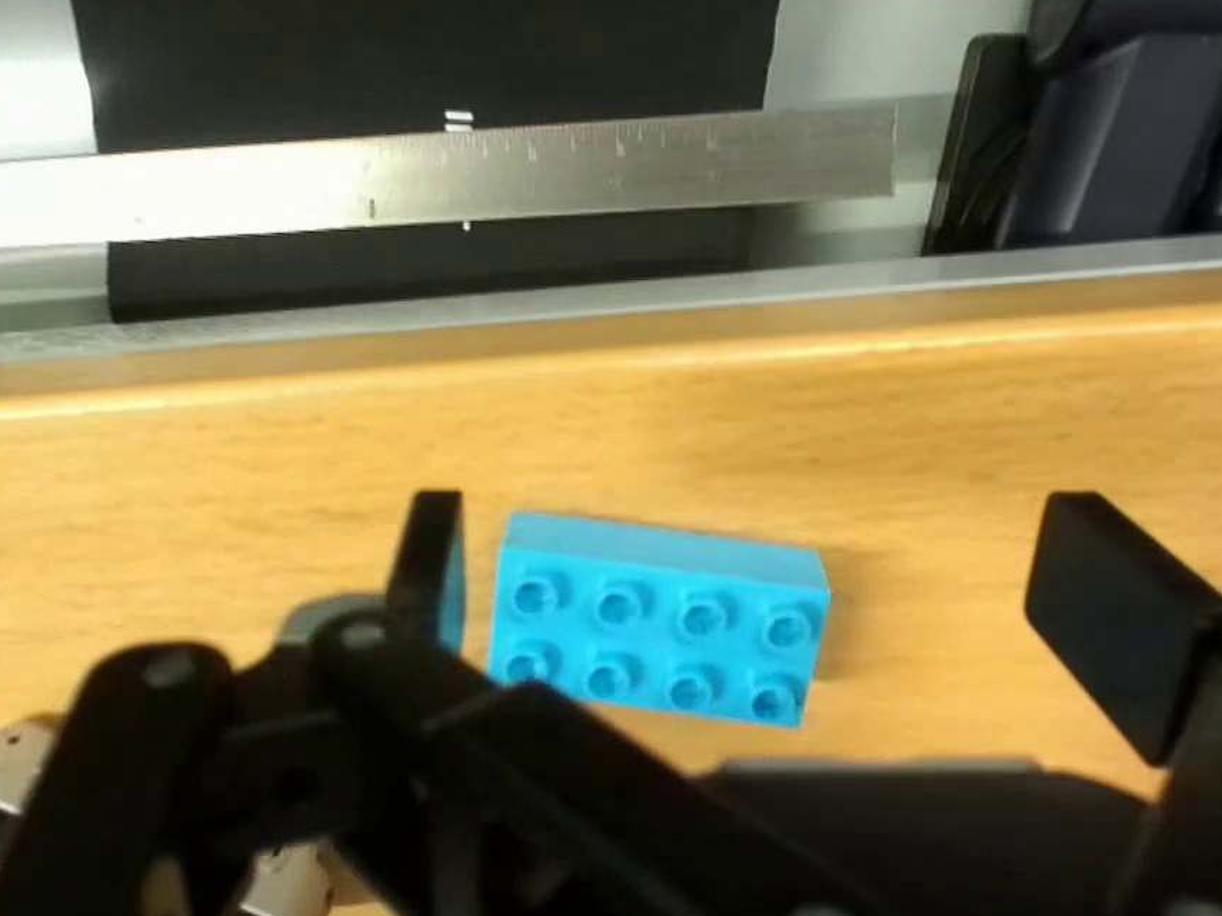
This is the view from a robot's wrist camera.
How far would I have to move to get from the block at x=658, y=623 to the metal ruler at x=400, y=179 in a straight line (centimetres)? about 16.7 centimetres
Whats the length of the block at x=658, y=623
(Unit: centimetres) about 6.5 centimetres
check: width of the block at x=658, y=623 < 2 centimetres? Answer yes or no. no
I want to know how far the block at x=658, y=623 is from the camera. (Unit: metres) about 0.207 metres
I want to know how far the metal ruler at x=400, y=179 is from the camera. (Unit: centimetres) about 30.7 centimetres
